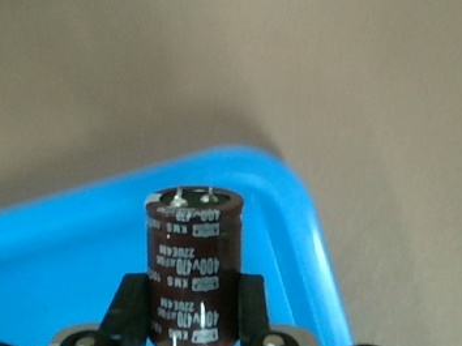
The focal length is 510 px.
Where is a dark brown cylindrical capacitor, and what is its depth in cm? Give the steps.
Position in the image: (191, 269)
Endpoints: (148, 272), (239, 272)
Span in the image = 239 - 148 = 91 px
True span ≈ 2.8 cm
Depth = focal length · true span / span in the image = 510 · 2.8 / 91 = 15.7 cm
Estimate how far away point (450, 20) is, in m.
0.24
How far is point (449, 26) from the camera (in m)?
0.24
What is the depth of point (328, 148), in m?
0.25
